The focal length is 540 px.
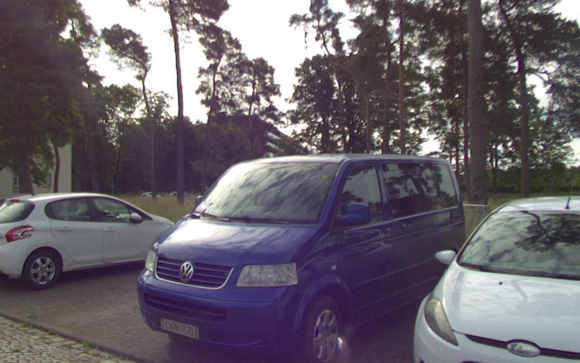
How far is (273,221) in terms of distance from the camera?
16.1 ft

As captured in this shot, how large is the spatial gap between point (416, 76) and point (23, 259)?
36.8 m

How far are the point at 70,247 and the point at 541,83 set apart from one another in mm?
45260

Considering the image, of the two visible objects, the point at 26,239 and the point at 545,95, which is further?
the point at 545,95

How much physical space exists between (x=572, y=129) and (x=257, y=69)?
33129mm

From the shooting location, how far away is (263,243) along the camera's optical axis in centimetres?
453

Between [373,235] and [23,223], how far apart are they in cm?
561

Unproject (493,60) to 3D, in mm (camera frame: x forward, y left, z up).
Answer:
(49201, -17309, 10107)

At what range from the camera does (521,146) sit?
52.6 meters

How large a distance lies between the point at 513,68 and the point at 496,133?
567 inches

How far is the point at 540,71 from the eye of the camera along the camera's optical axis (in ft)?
156

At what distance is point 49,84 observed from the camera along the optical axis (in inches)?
1021

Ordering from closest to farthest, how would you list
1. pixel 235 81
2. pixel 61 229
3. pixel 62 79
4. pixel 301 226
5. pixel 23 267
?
pixel 301 226, pixel 23 267, pixel 61 229, pixel 62 79, pixel 235 81

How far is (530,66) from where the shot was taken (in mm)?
43696

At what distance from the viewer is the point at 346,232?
16.4 ft

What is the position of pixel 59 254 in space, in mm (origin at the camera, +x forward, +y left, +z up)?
(8364, 3701, -1134)

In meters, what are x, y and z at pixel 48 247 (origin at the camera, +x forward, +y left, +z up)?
(8.20, 3.81, -1.02)

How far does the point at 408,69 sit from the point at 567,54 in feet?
43.4

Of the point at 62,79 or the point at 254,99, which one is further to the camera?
the point at 254,99

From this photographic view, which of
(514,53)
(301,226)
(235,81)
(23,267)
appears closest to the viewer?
(301,226)

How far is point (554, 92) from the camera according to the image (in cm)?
4468

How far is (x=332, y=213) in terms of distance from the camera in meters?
6.00

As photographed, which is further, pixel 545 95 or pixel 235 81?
pixel 235 81
